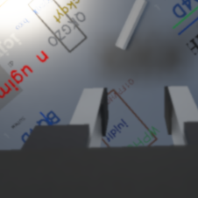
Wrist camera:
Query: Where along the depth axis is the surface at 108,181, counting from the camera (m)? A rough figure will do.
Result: About 0.07 metres
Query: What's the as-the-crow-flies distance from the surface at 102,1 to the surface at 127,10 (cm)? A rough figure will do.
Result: About 2 centimetres
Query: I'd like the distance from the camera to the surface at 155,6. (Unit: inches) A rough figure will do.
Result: About 10 inches
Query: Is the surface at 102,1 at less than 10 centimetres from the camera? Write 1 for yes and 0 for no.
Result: 0
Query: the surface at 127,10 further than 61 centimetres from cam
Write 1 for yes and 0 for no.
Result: 0
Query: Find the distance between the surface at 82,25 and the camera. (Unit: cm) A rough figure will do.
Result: About 27 centimetres
